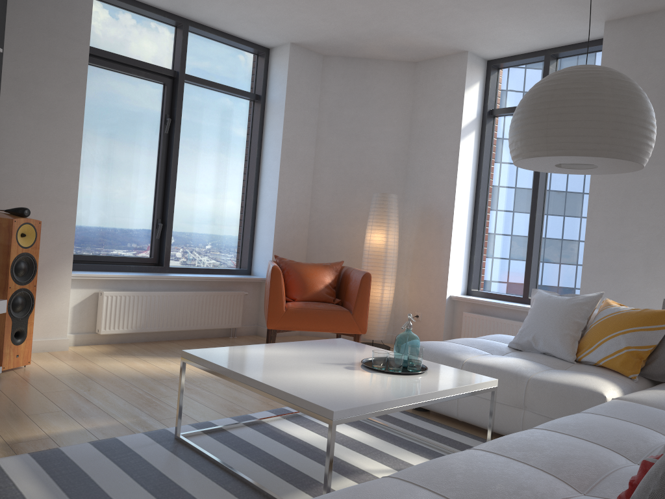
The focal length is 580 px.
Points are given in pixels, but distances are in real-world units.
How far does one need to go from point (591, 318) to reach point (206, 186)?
377 cm

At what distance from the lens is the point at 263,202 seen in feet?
19.7

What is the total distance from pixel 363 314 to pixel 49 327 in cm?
250

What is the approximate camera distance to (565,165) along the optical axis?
2835 millimetres

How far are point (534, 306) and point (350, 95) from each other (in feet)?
10.7

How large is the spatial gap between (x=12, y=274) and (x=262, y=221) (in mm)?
2698

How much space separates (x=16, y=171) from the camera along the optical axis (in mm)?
4211

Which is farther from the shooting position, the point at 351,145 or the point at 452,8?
the point at 351,145

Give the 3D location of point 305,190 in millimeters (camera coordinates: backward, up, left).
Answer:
(-6099, 622, 285)

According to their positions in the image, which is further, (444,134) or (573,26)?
(444,134)

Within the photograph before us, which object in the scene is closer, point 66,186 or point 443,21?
point 66,186

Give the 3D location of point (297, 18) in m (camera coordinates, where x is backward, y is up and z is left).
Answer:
(-5.17, 2.07, 0.31)

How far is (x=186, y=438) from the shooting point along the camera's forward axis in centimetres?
277

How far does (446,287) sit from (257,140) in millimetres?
2471

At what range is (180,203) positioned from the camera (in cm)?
563

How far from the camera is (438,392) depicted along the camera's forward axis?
8.02 feet

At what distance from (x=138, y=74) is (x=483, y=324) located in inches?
154

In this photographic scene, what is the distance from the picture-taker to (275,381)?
2.36 meters

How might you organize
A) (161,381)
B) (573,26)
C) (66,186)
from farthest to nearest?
(573,26)
(66,186)
(161,381)

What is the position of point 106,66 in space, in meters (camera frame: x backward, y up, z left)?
(-5.01, 1.59, 1.96)

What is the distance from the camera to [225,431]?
9.78 ft

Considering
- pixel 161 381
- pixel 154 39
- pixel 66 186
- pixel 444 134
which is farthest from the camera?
pixel 444 134

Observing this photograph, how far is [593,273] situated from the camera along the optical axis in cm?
464
